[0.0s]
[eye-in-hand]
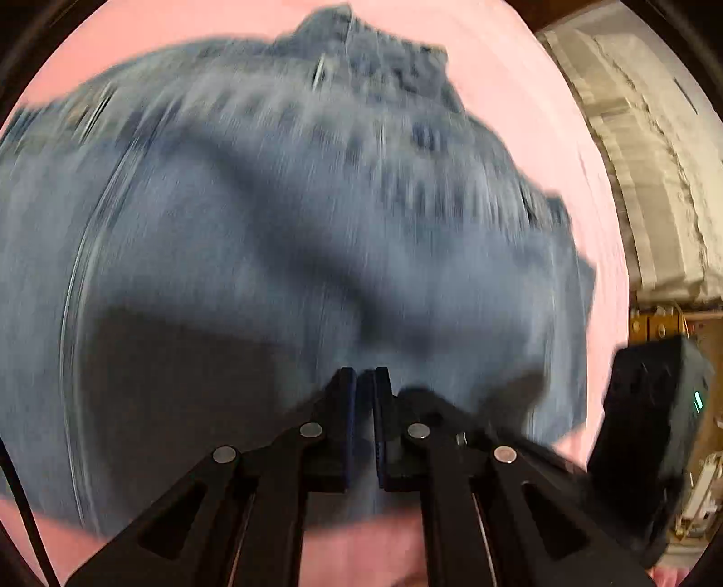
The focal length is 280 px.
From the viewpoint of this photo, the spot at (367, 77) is fifteen centimetres away.
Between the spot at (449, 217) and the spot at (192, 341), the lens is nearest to the spot at (192, 341).
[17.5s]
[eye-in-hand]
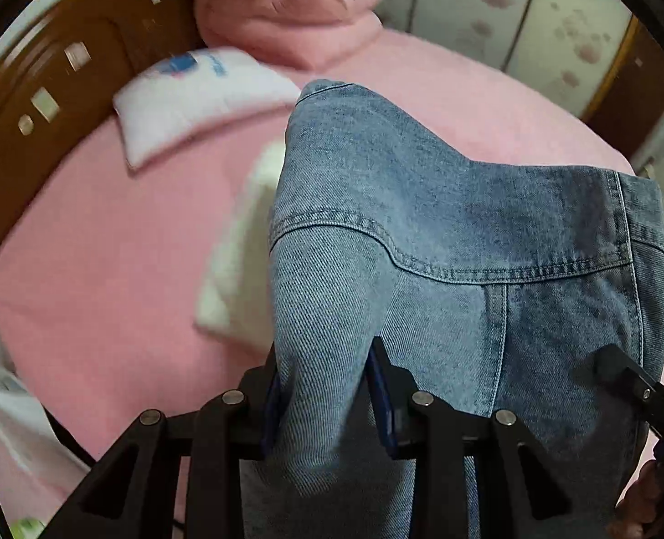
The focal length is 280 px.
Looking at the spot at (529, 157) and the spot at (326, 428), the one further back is the spot at (529, 157).
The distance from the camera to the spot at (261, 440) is six centimetres.
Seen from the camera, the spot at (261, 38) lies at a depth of fifty-nine centimetres.
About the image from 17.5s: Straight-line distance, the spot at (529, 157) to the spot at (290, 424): sixty-eight centimetres.
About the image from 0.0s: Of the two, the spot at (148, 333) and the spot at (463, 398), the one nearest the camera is the spot at (148, 333).
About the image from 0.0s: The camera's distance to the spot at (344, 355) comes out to twelve centimetres.
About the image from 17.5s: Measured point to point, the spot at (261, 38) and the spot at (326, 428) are ninety-one centimetres apart.
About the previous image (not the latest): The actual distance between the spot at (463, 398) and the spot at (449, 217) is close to ten centimetres.
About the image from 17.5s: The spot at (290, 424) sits eight centimetres from the camera.
